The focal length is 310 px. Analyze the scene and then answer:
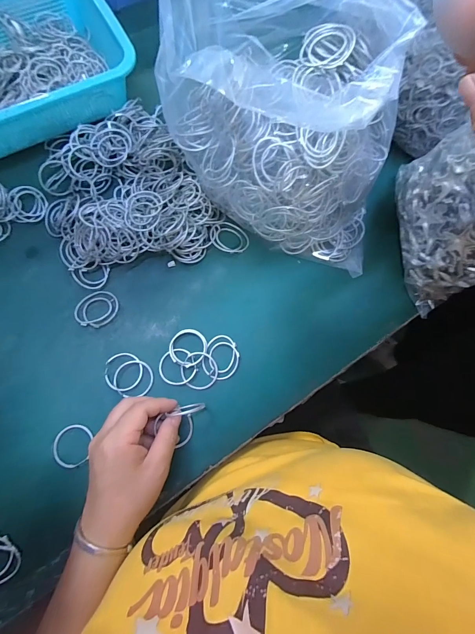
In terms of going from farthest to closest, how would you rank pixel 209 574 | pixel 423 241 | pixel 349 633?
pixel 423 241 → pixel 209 574 → pixel 349 633

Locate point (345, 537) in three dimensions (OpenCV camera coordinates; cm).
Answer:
(6.3, 12.8, 18.2)

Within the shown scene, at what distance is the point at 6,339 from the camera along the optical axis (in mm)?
342

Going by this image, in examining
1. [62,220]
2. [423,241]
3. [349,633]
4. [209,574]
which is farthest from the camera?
[62,220]

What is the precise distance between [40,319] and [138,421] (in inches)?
6.85

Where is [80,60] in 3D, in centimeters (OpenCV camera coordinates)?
(-19.7, -32.1, 39.2)

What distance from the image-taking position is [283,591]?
0.161 m

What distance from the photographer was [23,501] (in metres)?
0.306

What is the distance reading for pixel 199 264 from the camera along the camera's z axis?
377 millimetres

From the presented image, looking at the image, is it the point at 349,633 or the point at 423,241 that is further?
the point at 423,241

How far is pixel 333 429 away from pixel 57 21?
2.113ft

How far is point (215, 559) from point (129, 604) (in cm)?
6.5

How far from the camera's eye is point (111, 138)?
0.373 m

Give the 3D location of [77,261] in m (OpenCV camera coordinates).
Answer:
(-0.185, -0.064, 0.360)

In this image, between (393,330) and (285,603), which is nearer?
(285,603)

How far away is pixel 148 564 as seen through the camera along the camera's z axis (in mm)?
223

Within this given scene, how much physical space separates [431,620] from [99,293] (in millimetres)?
362

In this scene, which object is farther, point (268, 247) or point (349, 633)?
point (268, 247)

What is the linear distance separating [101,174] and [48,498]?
0.364 meters

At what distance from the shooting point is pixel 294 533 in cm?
20.0

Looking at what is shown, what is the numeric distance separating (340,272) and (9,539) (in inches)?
17.47

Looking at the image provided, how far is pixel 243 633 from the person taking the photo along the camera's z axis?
0.530ft

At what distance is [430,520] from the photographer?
17.5 cm
